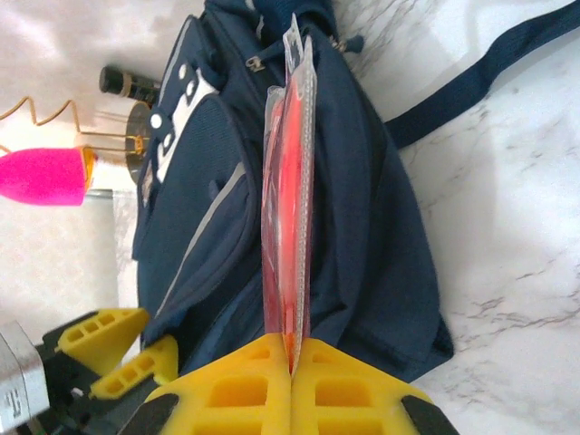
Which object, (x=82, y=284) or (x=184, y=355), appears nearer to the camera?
(x=184, y=355)

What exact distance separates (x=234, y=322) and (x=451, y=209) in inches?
6.31

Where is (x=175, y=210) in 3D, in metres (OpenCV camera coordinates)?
(-0.098, -0.008, 0.305)

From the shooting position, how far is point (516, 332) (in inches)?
7.92

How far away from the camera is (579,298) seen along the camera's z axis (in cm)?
18.0

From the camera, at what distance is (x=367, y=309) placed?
0.223m

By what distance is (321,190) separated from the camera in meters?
0.219

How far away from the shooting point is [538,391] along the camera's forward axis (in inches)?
7.54

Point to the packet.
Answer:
[290,181]

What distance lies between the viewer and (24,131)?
0.673 metres

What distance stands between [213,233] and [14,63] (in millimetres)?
524

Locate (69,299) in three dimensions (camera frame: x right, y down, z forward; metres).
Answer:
(-0.512, 0.183, 0.820)

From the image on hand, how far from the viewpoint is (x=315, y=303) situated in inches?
8.36

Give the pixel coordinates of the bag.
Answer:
(381, 200)

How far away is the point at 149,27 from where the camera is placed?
519mm

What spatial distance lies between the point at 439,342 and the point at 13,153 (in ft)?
1.782

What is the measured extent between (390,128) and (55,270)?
85.2 cm

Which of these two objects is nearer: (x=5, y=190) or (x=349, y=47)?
(x=349, y=47)

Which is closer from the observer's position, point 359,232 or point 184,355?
point 359,232
